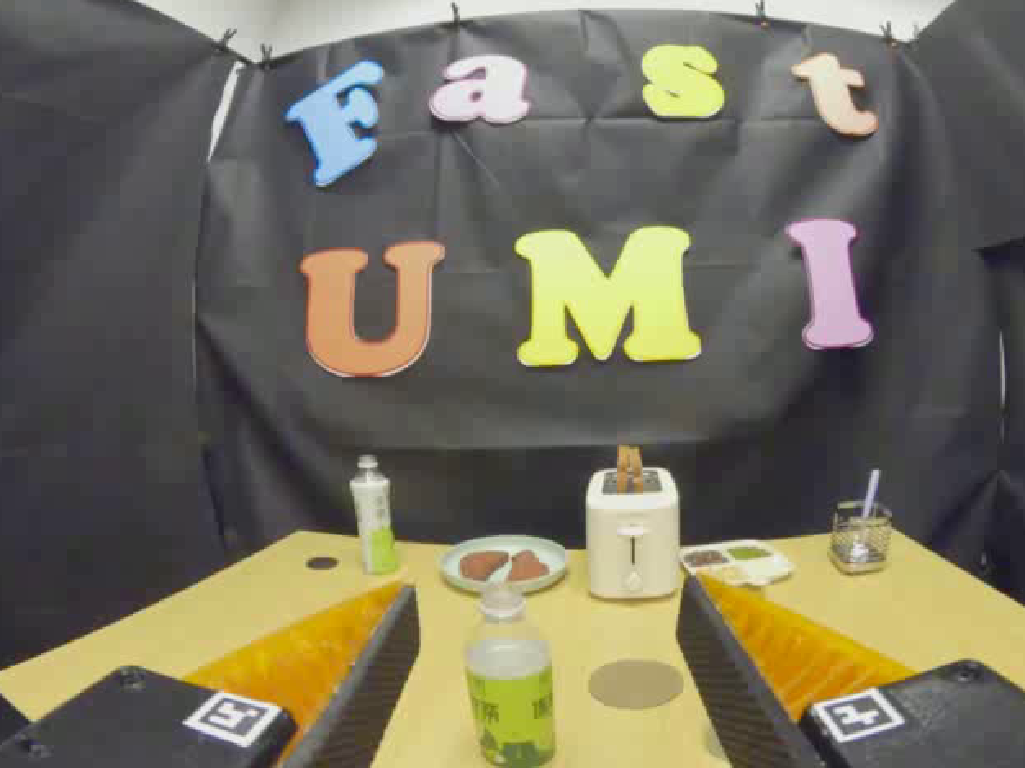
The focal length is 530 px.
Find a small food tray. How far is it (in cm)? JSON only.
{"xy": [740, 562], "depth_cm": 70.0}
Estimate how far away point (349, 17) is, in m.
1.078
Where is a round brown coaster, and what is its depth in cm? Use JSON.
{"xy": [636, 685], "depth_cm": 42.8}
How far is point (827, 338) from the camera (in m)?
0.942
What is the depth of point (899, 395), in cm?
91.9
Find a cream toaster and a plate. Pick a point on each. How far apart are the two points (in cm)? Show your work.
Cream toaster: pixel (634, 533), depth ≈ 62.2 cm
Plate: pixel (451, 572), depth ≈ 72.2 cm
Offset across the image ≈ 27.5 cm
Depth offset = 72.2 - 62.2 = 10.0 cm
Total distance = √(offset across the image² + depth offset²) = √(27.5² + 10.0²) = 29.3 cm
